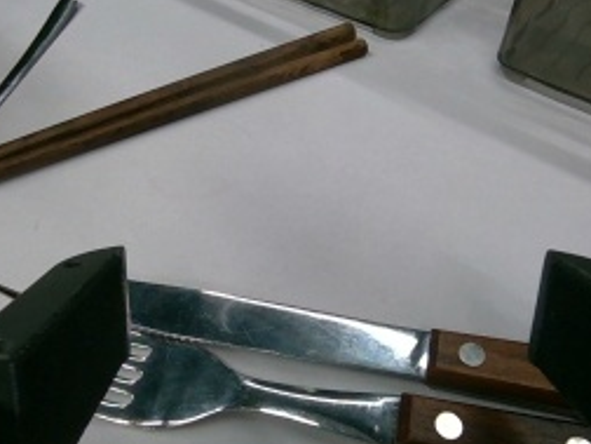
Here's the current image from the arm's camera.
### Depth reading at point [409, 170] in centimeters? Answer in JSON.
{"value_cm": 17.0}

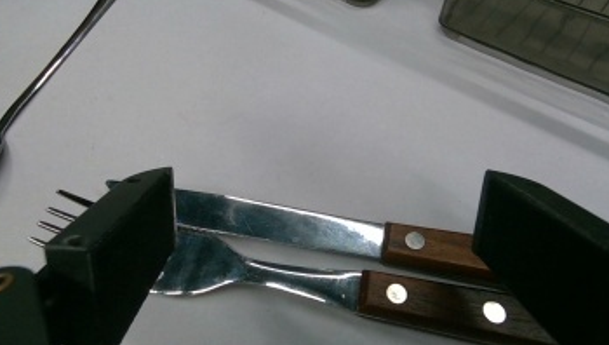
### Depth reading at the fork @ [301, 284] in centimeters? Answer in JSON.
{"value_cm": 12.3}

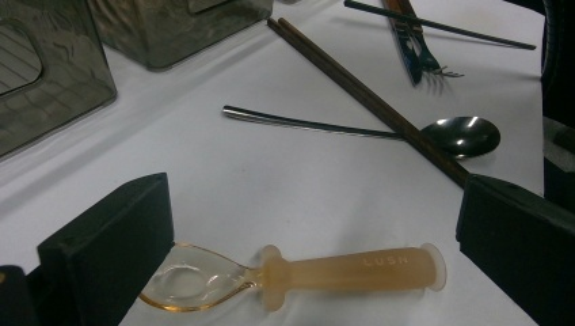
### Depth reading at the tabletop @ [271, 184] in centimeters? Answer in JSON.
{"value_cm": 16.4}

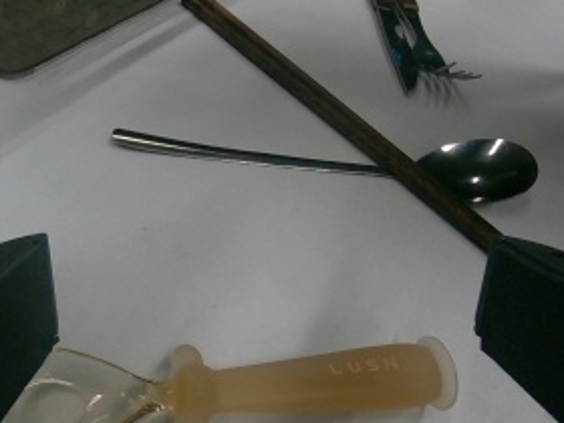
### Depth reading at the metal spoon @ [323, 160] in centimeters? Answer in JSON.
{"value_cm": 20.5}

